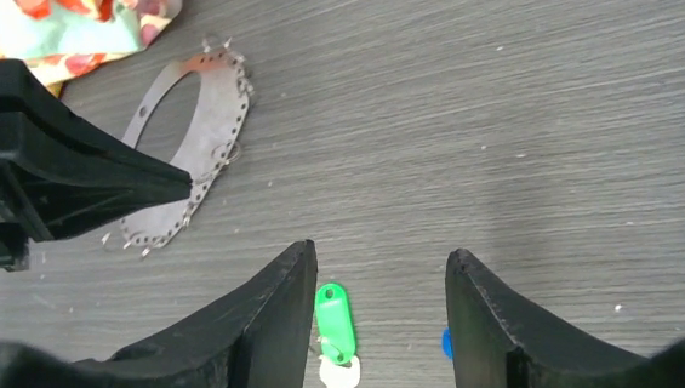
1. Find which of pixel 597,41 and pixel 41,342 lies farther from the camera. Format: JSON
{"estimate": "pixel 41,342"}
2. Depth check: which is nearer the camera, pixel 409,346 or pixel 672,84? Format: JSON
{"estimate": "pixel 672,84"}
3. Which of these two is further from the camera: pixel 319,297, pixel 262,24? Format: JSON
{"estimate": "pixel 262,24"}
